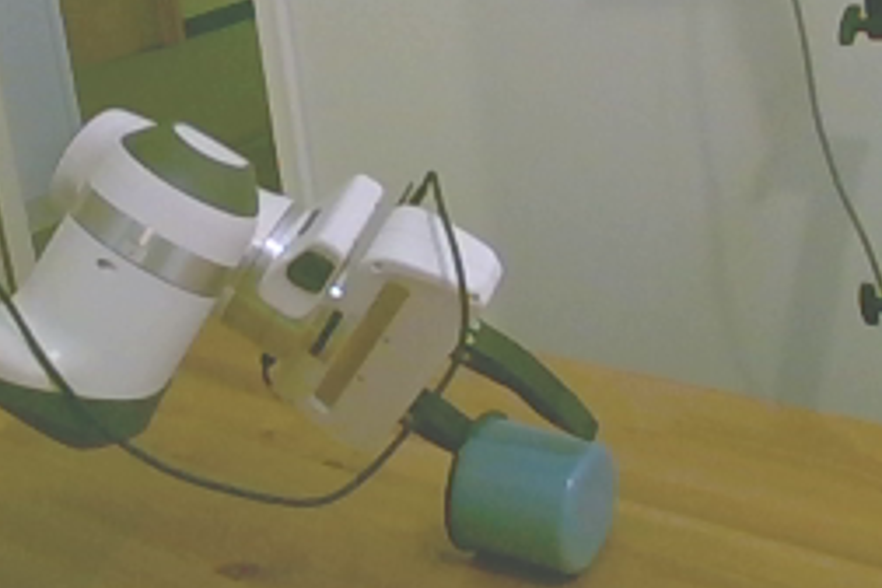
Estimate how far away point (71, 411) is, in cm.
71.5
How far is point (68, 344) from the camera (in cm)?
71.4
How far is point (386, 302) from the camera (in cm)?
79.7
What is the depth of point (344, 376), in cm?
85.3
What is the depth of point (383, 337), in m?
0.813
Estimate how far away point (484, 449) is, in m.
0.854
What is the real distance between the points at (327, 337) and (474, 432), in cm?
12.1
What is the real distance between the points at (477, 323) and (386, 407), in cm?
9.4
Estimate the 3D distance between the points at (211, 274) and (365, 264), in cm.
9.1
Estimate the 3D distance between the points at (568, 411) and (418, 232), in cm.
14.1
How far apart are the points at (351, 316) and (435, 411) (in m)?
0.096
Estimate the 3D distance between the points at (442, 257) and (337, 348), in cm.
11.4
